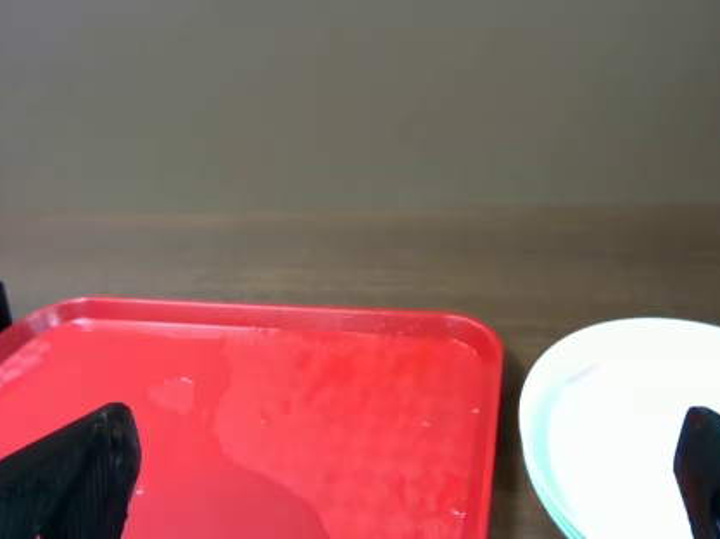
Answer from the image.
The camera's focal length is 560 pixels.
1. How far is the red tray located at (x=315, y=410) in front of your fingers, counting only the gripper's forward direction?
20.5 cm
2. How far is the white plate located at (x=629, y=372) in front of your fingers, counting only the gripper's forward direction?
20.6 cm
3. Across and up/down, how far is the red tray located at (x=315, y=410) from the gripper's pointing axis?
6.1 cm to the left, 18.5 cm down
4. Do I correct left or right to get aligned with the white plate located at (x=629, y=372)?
right
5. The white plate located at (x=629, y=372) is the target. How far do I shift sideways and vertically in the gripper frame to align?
13.6 cm to the right, 15.4 cm down
